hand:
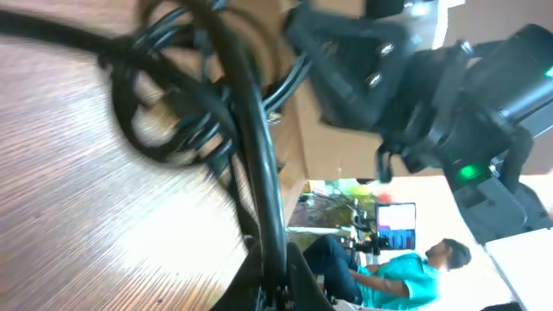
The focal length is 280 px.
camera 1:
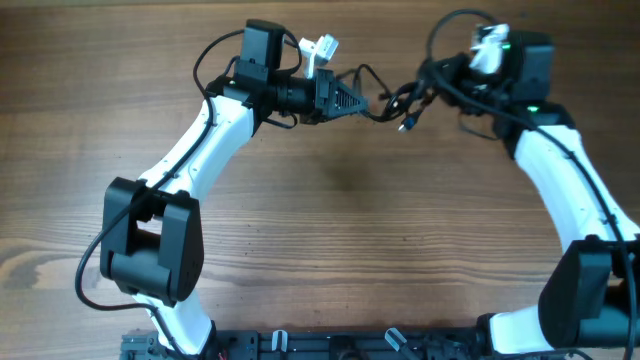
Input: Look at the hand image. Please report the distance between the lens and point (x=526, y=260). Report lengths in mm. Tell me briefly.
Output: Somewhere near 260 mm.
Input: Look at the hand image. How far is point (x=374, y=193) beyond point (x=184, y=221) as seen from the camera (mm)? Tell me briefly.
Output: Roughly 2146 mm farther from the camera.
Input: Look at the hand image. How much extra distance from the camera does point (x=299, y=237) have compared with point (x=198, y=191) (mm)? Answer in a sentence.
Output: That's about 2037 mm.
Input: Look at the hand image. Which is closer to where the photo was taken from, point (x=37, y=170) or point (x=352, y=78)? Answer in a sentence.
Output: The closer one is point (x=352, y=78).
